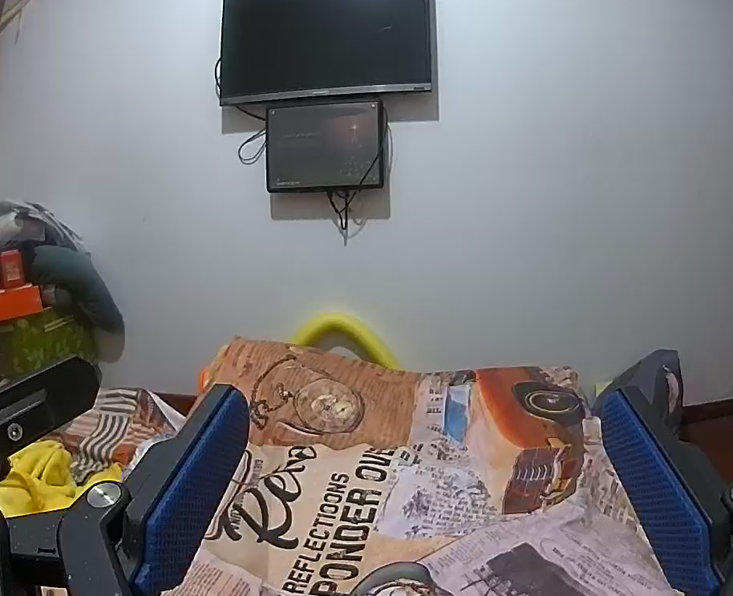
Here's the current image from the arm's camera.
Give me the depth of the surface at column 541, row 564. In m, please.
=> About 0.439 meters.
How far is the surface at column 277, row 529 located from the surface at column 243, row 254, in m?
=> About 1.323 meters.
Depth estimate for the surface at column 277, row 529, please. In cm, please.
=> About 54.1 centimeters.
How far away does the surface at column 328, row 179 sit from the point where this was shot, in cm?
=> About 158.3 centimeters.
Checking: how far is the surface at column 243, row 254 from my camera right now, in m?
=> About 1.747 meters.
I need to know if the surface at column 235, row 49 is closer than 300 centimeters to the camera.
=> Yes.
